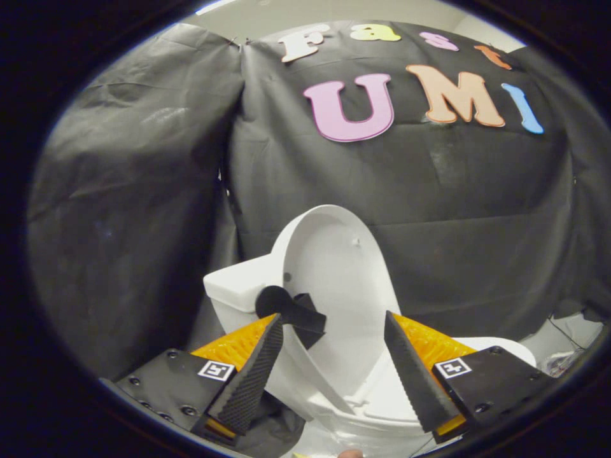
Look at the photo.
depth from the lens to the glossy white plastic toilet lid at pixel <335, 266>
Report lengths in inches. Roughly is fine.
15
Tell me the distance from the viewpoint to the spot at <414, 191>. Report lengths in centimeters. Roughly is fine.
57
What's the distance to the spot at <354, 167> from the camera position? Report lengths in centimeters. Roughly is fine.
61
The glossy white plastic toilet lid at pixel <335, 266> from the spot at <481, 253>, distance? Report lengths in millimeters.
549
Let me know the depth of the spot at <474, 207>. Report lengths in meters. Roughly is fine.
0.51
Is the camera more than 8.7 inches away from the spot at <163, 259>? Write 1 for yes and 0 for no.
1
